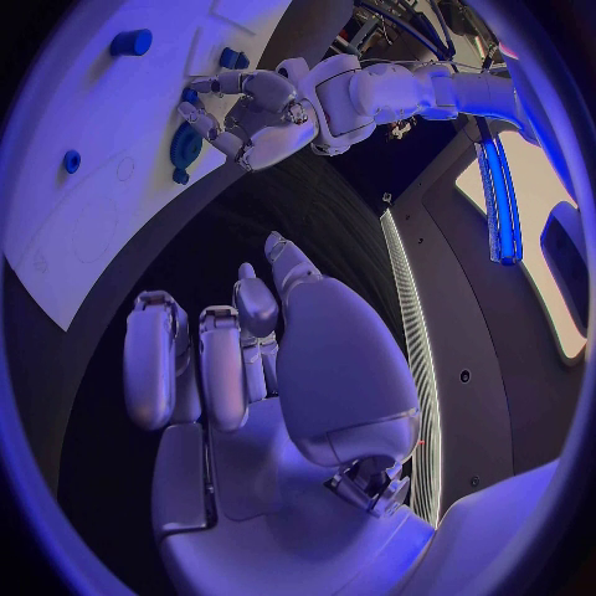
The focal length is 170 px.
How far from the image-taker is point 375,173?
2521 mm

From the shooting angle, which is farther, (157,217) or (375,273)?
(375,273)

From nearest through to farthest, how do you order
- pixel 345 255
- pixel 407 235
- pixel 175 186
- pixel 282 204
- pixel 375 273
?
pixel 175 186, pixel 282 204, pixel 345 255, pixel 375 273, pixel 407 235

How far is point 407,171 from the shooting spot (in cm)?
237.0

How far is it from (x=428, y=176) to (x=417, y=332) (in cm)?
231.5

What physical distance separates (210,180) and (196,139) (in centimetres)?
17.2

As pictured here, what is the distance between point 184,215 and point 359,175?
10.403 feet

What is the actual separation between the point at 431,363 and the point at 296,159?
7.200 feet

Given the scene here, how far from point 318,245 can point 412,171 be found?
9.450ft

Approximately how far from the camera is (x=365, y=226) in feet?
7.111

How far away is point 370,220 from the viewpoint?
253.7cm

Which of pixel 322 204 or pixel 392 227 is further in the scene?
pixel 392 227

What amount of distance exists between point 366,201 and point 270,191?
2601mm

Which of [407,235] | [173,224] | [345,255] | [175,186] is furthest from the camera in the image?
[407,235]

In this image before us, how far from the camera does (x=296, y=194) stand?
125.7cm

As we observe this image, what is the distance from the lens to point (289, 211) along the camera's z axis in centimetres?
110.2

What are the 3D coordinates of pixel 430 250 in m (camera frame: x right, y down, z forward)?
(1.822, -0.506, 1.749)

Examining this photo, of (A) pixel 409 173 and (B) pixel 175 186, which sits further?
(A) pixel 409 173

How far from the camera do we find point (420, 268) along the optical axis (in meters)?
1.820

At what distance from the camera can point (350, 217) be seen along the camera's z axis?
188.3cm

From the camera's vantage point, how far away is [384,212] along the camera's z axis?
296.8 cm

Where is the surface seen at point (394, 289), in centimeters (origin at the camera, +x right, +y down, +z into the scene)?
(135.5, -8.3, 200.5)

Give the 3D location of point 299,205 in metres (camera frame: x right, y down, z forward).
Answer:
(0.051, -0.573, 1.223)
